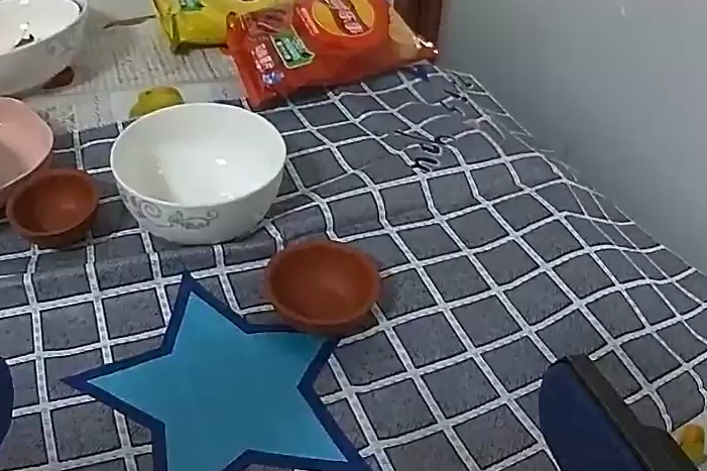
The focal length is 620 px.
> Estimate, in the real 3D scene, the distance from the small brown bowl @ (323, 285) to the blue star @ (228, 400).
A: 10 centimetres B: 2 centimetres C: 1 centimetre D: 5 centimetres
A: 10 centimetres
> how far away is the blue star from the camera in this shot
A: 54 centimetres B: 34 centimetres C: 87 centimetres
B: 34 centimetres
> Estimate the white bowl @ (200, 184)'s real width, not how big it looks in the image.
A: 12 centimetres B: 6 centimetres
A: 12 centimetres
